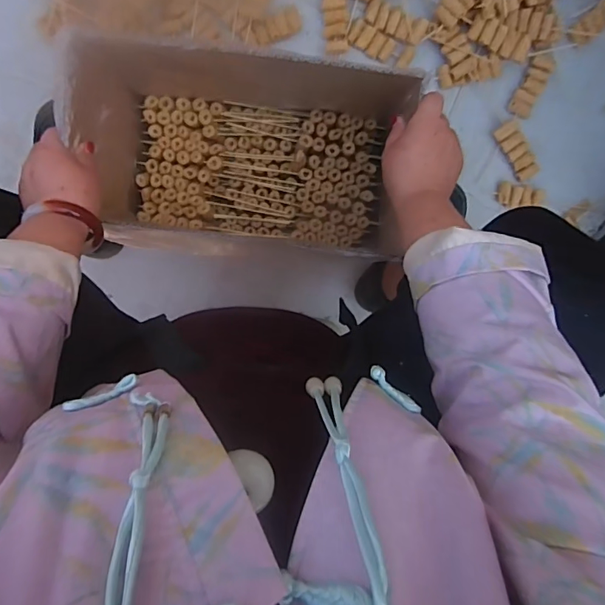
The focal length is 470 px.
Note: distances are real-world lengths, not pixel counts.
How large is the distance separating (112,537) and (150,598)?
31 mm

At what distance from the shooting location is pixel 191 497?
0.22m

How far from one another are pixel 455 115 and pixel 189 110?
0.44 m

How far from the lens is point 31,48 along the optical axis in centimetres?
78.0

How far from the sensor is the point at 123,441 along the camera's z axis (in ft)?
0.81

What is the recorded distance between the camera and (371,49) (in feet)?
2.50

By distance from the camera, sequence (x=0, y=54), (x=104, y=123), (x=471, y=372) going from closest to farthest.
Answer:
1. (x=471, y=372)
2. (x=104, y=123)
3. (x=0, y=54)

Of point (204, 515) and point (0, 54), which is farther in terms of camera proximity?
point (0, 54)

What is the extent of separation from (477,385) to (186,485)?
0.20 metres

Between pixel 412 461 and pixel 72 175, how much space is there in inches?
16.28

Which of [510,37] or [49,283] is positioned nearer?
[49,283]

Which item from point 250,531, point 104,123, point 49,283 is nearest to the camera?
point 250,531

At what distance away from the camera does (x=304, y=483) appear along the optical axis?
239 millimetres

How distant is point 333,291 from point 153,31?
514 millimetres

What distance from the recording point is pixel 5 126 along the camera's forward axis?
2.613 feet

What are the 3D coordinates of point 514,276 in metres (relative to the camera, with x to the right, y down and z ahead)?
(0.168, -0.021, 0.372)

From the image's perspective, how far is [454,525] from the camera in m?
0.23

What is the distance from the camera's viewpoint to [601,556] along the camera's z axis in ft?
0.74

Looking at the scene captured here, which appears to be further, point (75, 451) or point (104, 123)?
point (104, 123)

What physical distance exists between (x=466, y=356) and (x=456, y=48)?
2.029 ft

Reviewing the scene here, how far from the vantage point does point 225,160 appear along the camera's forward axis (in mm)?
696

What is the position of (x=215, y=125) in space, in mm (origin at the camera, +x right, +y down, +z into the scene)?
(-123, -253, 672)

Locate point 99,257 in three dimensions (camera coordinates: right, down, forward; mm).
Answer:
(-342, -75, 792)
